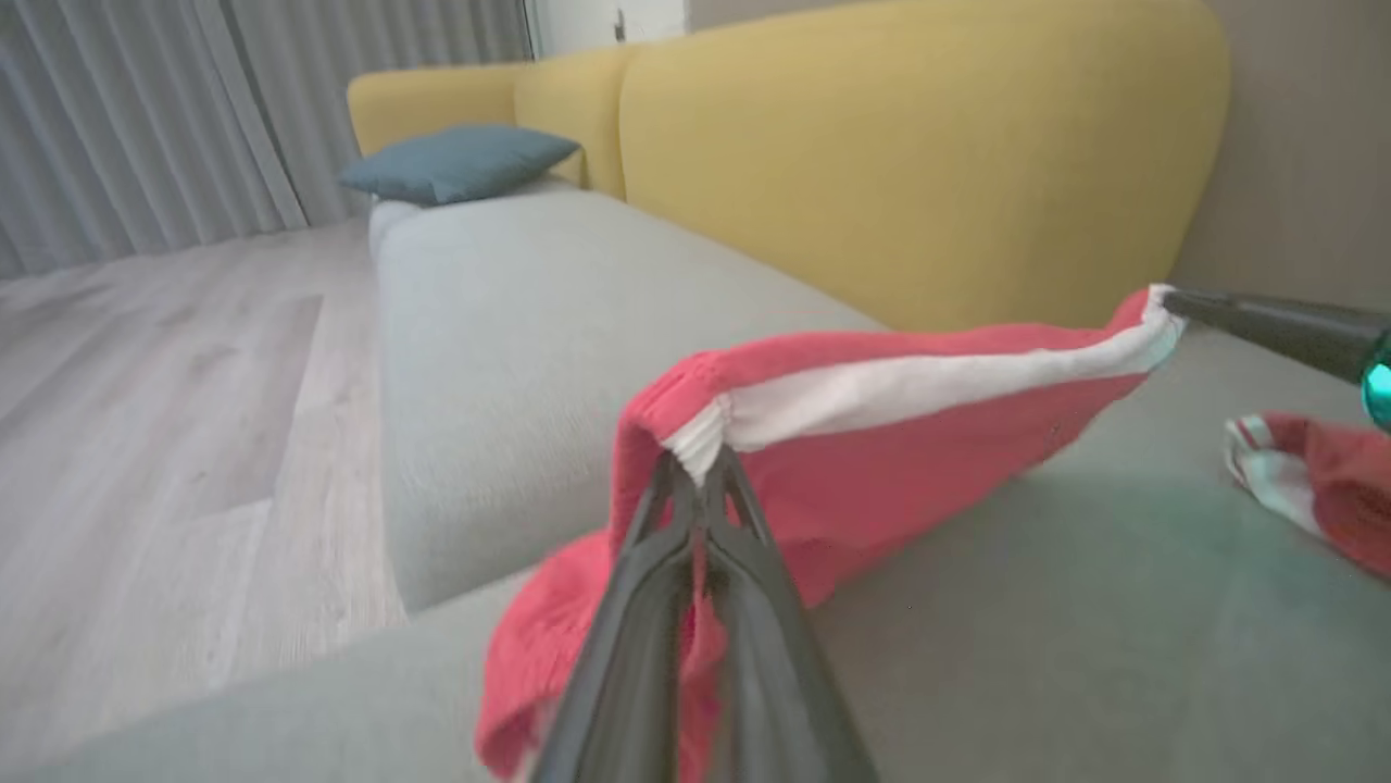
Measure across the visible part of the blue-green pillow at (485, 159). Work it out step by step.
Real size ≈ 64.6 cm
Endpoints: (339, 180), (578, 147)
Apparent size = √((578 − 339)² + (180 − 147)²) = 241 px
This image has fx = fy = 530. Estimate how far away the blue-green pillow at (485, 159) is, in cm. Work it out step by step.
Distance = focal length × real size ÷ apparent size = 530 × 64.6 ÷ 241 = 142.1 cm
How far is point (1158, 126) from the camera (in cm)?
47.4
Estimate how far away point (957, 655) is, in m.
0.23
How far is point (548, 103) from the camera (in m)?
1.76
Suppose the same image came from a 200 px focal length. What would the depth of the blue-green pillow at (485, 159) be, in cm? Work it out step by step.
Distance = focal length × real size ÷ apparent size = 200 × 64.6 ÷ 241 = 53.6 cm
